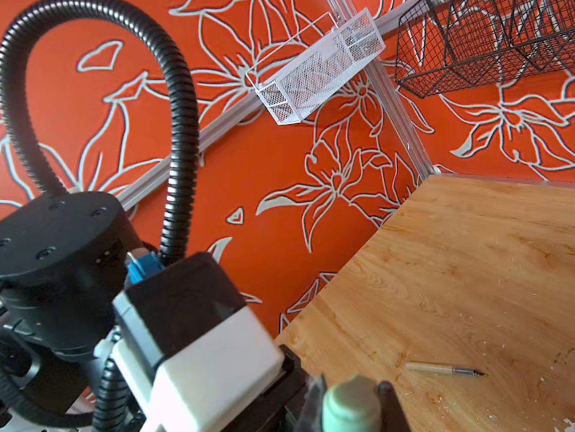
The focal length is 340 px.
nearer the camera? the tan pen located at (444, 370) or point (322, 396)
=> point (322, 396)
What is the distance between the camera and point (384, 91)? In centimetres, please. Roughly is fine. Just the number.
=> 85
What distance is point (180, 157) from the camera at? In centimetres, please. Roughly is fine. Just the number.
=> 13
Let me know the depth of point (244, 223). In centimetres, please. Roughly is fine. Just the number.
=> 80
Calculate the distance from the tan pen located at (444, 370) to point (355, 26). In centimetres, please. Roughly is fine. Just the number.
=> 61
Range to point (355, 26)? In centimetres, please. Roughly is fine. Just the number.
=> 66
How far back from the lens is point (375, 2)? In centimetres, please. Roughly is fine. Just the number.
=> 70
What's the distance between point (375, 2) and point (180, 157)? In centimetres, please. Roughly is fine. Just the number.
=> 74
